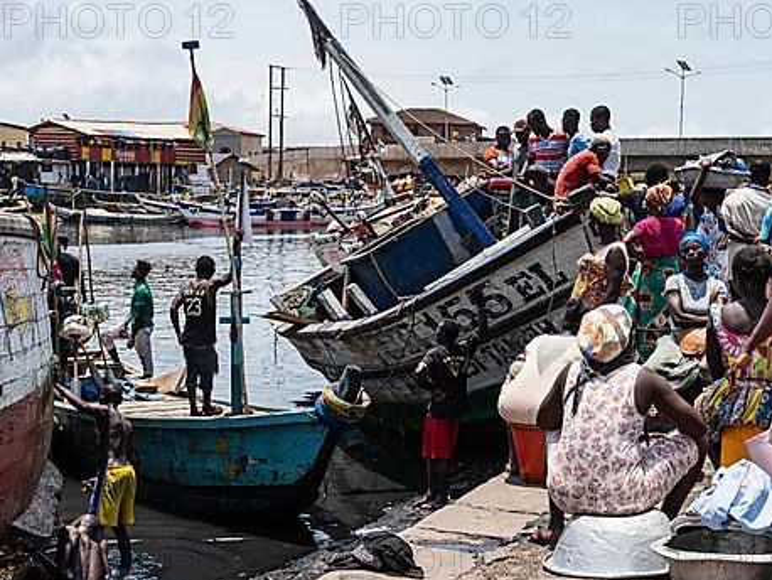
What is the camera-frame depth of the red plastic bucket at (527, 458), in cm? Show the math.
Opposite edges: (527, 425), (534, 485)
Real size across the view ≈ 36.5 cm
Size in pixels = sqrt((534 - 527)^2 + (485 - 425)^2) = 60 px
Focal length ≈ 1310 px
Depth = focal length * real size / size in pixels = 1310 * 36.5 / 60 = 796.9 cm
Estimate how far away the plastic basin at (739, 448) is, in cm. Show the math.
Opposite edges: (722, 430), (763, 430)
Real size across the view ≈ 18.3 cm
Size in pixels = 763 - 722 = 41 px
Depth = focal length * real size / size in pixels = 1310 * 18.3 / 41 = 584.7 cm
